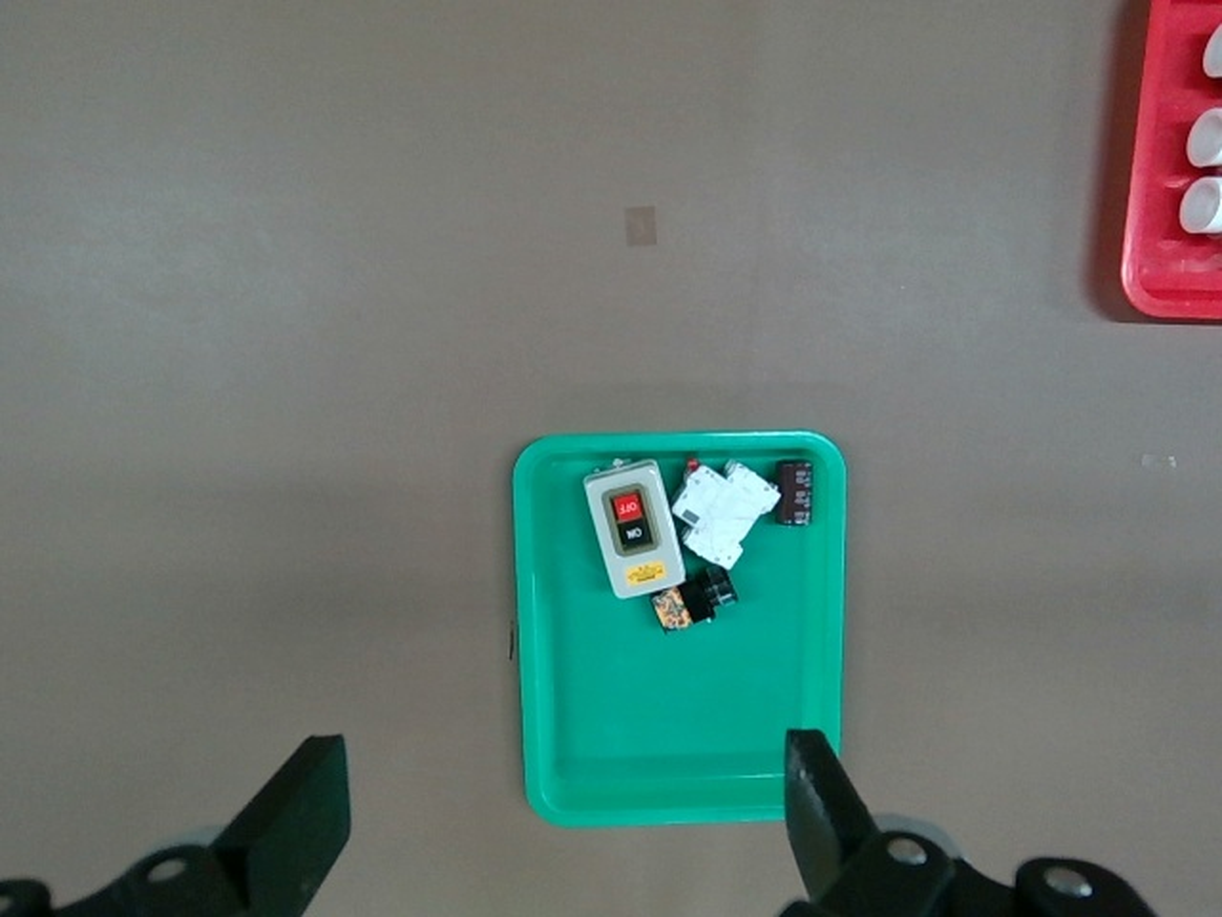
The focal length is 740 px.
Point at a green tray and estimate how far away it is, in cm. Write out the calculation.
Position in the image: (652, 726)
Endpoints: (678, 434), (685, 822)
Size in the image = sqrt((685 - 678)^2 + (822 - 434)^2) = 388 px
Real size: about 32.6 cm
Distance = focal length * real size / size in the image = 740 * 32.6 / 388 = 62.2 cm
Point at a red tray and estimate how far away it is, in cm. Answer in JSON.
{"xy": [1169, 266], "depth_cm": 59.4}
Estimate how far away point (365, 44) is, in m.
0.56
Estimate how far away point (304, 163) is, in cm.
57.0
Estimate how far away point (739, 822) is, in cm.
65.7
